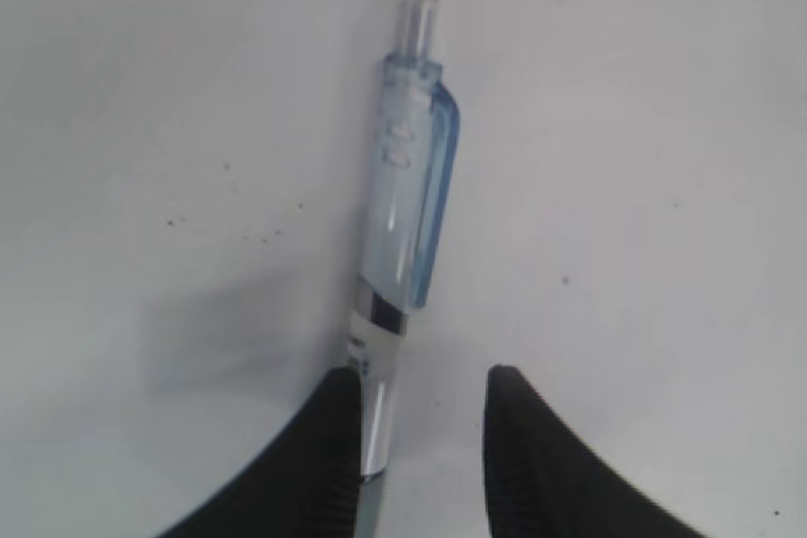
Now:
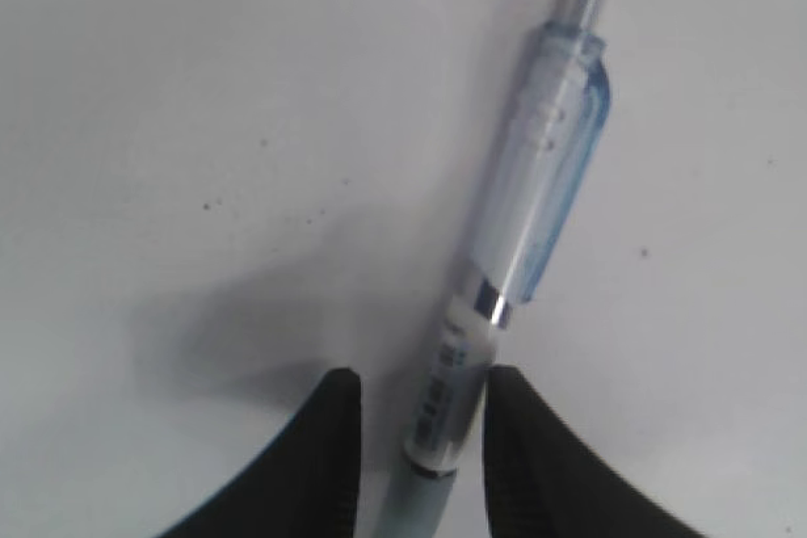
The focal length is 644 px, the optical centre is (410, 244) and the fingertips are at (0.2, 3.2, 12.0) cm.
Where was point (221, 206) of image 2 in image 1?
[183, 223]
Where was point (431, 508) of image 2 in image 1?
[365, 511]
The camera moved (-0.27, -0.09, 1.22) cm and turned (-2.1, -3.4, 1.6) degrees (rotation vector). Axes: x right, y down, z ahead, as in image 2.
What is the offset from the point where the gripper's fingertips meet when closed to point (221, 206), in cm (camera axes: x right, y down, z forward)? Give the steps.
In image 1: (183, 223)
Lens distortion: small
With the camera's turn undone = (183, 223) rotated by (2.1, 3.4, -1.6) degrees = (224, 206)
Disparity in x = 224 − 221 = 3 px, too small to triangulate
Depth ≈ 11.4 cm
Right of the camera = (x − centre x) × depth ÷ focal length = (221 − 410) × 11.4 ÷ 644 = -3.3 cm
Down from the camera = (y − centre y) × depth ÷ focal length = (206 − 244) × 11.4 ÷ 644 = -0.7 cm
Offset = (right, down, depth) − fingertips = (-3.3, -0.7, 11.4) − (0.2, 3.2, 12.0) = (-3.5, -3.9, -0.6) cm
If I closed now, would that point be between the fingertips? no
